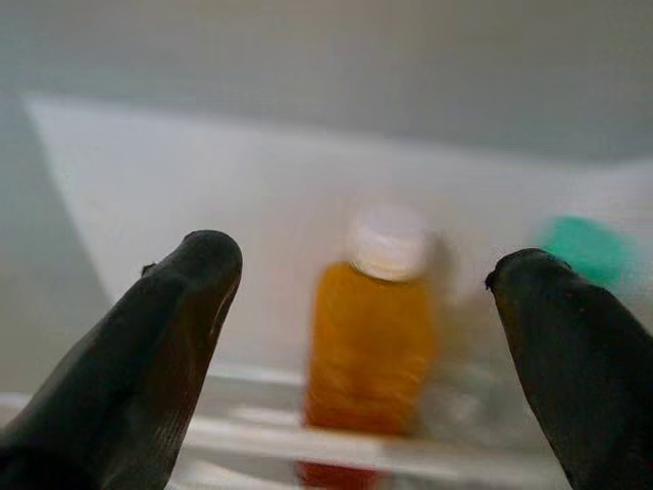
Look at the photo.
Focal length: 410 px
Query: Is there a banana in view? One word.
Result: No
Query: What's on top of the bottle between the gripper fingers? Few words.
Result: a white cap
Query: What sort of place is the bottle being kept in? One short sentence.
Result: It's in a white rack or shelf with a rail across the front, against a pale wall, like a fridge door.
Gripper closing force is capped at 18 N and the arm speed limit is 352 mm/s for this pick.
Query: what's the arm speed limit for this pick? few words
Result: 352 mm/s
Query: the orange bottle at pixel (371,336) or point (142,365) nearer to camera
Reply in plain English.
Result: Between the orange bottle at pixel (371,336) and point (142,365), the one closer to the camera is point (142,365).
